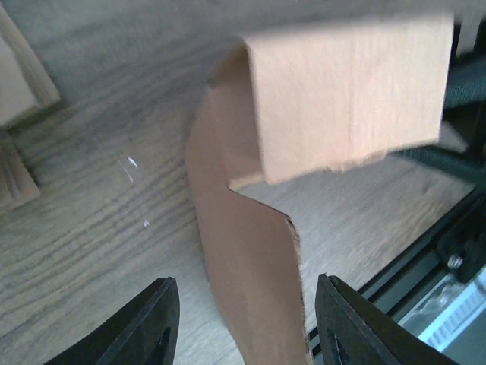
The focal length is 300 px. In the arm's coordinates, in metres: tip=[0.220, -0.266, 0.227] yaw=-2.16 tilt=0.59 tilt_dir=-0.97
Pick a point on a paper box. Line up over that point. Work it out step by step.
Paper box: at (331, 96)
Spot straight below the gripper: (196, 240)
Error right in the picture ≈ 0.031 m
Error up in the picture ≈ 0.067 m
Picture right, in the arm's axes = (cos(yaw), sin(yaw)) = (cos(-2.16), sin(-2.16)) = (-0.556, -0.831)
Picture up, in the arm's axes = (-sin(yaw), cos(yaw)) = (0.831, -0.556)
Move = error right * picture right + error up * picture up = 0.031 * (-0.556, -0.831) + 0.067 * (0.831, -0.556) = (0.038, -0.063) m
Goal = tip + move = (0.220, -0.266) + (0.038, -0.063) = (0.258, -0.329) m
Length of the move = sqrt(0.038^2 + (-0.063)^2) = 0.074 m
Lined up already (within 0.02 m)? 0.074 >= 0.02, so no
